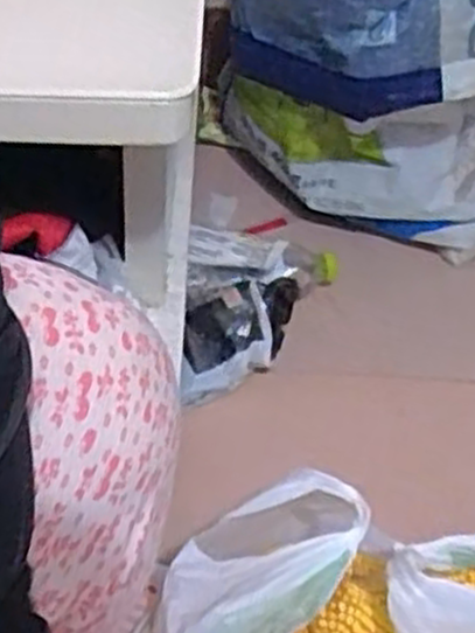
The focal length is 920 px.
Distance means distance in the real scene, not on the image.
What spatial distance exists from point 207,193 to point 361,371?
0.318 meters

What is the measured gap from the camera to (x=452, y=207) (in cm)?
108.3

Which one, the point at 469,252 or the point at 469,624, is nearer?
the point at 469,624

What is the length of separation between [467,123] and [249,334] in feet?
1.210

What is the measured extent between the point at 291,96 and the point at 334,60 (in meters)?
0.105

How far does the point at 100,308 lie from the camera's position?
0.381 meters

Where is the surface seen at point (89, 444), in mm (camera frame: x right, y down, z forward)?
(-58, 49, 356)

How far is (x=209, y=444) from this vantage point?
944 mm

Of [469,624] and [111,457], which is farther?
[469,624]

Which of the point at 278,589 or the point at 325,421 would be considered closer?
the point at 278,589

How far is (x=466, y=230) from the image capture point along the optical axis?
3.540ft

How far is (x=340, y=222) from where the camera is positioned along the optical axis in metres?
1.125

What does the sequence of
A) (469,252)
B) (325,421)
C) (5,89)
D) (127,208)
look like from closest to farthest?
(5,89) < (127,208) < (325,421) < (469,252)

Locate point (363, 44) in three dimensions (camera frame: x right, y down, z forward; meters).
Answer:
(0.117, -0.258, 0.883)

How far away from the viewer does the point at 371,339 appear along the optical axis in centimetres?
103.6

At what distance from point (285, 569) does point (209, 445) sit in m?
0.327

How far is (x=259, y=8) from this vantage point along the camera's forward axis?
3.171 ft

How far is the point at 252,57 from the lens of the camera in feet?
3.312

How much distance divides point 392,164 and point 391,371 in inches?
9.09

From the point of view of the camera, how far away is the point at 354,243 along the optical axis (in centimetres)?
112.8

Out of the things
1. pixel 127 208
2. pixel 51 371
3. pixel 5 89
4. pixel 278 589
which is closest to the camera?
pixel 51 371

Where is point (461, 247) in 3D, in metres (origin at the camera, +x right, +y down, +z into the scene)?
(0.250, -0.081, 1.088)

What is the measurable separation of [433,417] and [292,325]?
17.4 centimetres
